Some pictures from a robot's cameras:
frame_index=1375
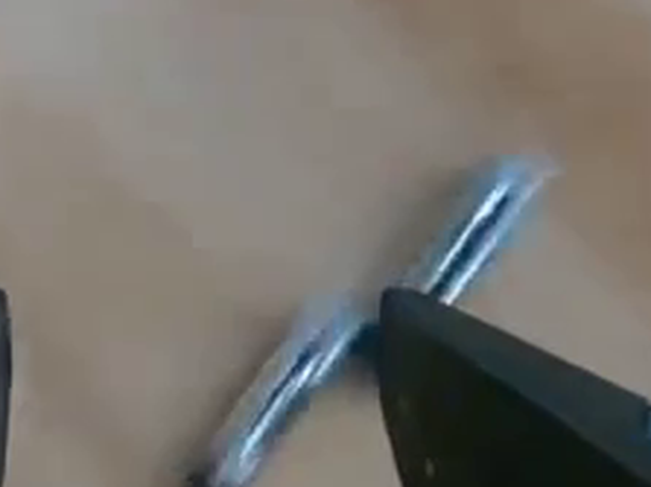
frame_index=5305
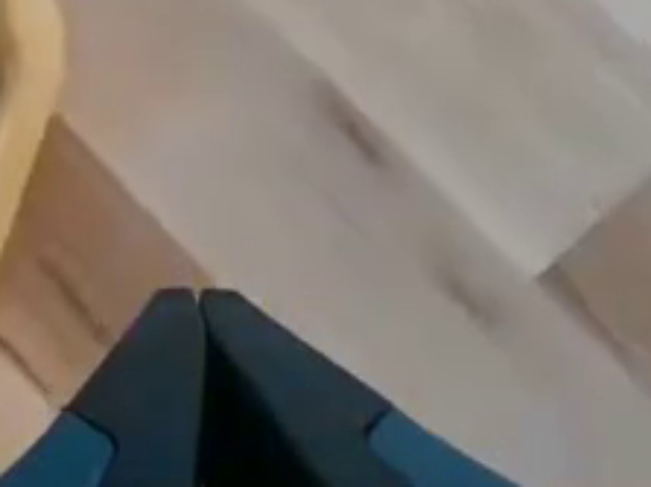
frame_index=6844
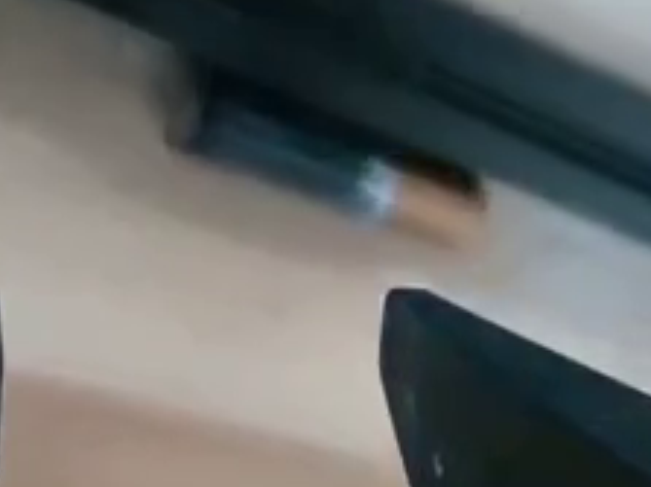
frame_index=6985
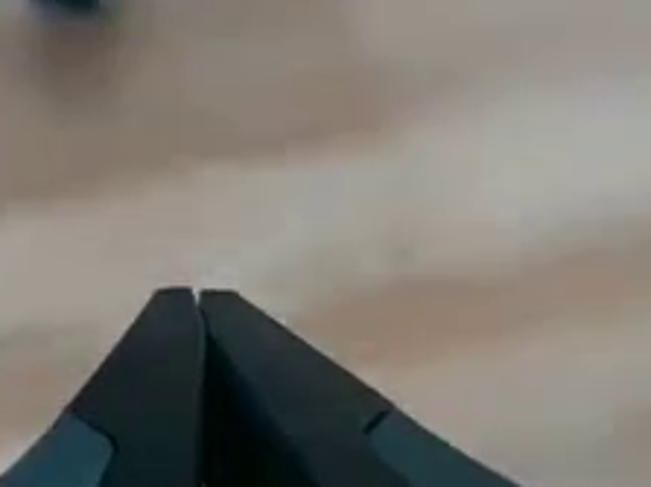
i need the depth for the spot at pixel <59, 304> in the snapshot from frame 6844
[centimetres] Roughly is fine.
16 centimetres
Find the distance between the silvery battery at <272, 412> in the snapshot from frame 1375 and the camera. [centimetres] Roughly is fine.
17 centimetres
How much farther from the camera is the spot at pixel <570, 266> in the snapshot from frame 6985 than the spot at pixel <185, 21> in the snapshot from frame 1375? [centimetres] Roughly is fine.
4 centimetres
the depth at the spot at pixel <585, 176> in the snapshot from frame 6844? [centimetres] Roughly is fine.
16 centimetres
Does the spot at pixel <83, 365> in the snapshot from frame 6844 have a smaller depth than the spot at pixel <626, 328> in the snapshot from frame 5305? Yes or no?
yes
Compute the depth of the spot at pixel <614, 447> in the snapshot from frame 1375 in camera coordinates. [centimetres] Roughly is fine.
8 centimetres
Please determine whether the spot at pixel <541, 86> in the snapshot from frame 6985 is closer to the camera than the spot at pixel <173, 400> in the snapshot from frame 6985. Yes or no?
no
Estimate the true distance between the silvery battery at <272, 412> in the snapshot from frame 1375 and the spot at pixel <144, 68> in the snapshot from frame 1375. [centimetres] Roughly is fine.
6 centimetres
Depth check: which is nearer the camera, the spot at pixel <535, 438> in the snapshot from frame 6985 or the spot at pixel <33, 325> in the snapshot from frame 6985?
the spot at pixel <33, 325> in the snapshot from frame 6985
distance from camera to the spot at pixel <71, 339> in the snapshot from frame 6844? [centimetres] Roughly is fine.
16 centimetres
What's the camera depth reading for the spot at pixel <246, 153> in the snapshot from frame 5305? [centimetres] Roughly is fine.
19 centimetres
